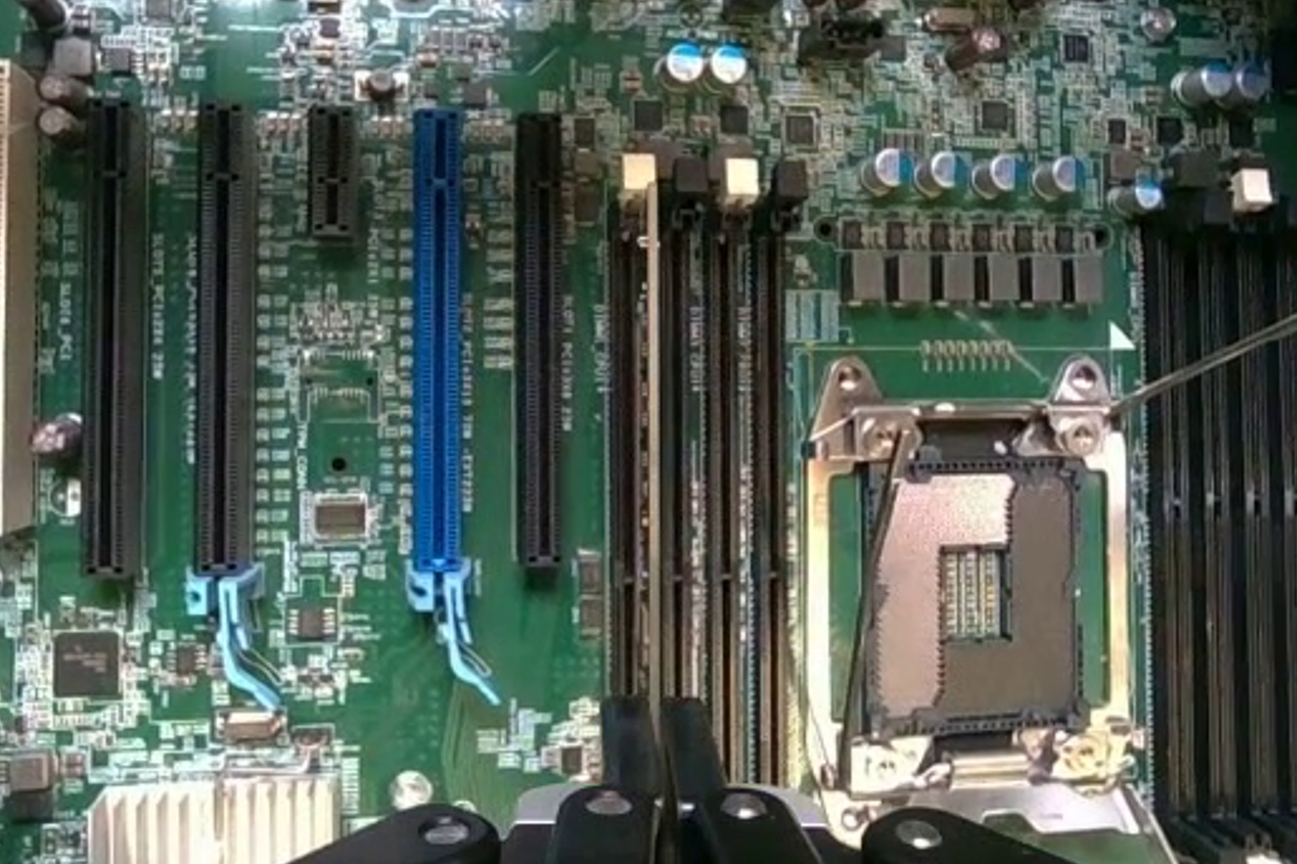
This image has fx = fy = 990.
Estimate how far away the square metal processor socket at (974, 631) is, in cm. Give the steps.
Real span ≈ 5.8 cm
Opposite edges: (973, 462), (976, 731)
Span in pixels = √((976 - 973)² + (731 - 462)²) = 269 px
Distance = focal length × real span / span in pixels = 990 × 5.8 / 269 = 21.3 cm
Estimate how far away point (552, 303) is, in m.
0.203
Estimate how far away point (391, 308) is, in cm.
20.1
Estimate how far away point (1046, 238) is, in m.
0.222
